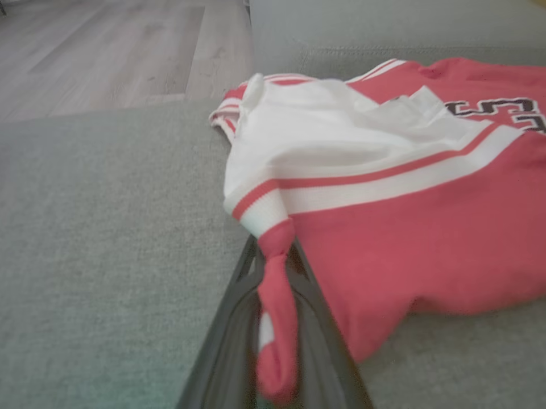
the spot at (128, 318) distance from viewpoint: 0.093 metres.
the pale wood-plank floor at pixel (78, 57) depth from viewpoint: 1.260 metres.
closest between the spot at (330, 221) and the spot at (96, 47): The spot at (330, 221).
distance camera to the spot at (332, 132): 0.134 metres.
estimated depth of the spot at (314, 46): 0.404 metres.
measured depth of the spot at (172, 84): 1.054 metres.
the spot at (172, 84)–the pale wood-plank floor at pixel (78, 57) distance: 0.595 metres.
